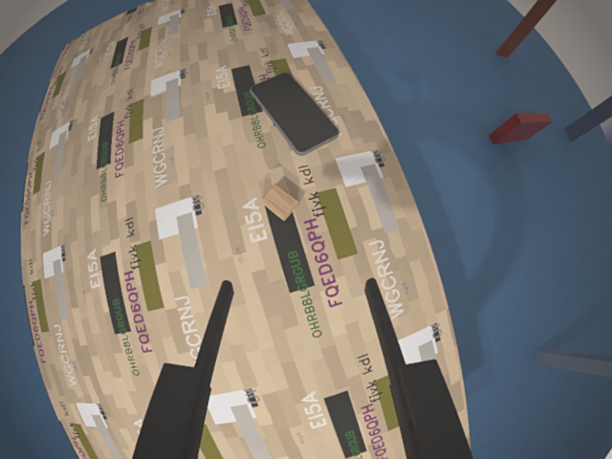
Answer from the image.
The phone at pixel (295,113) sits thirty-four centimetres from the camera.
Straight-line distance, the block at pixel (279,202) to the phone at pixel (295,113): fourteen centimetres.
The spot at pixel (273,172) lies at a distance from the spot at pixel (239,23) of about thirty-six centimetres.
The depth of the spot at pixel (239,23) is forty centimetres.
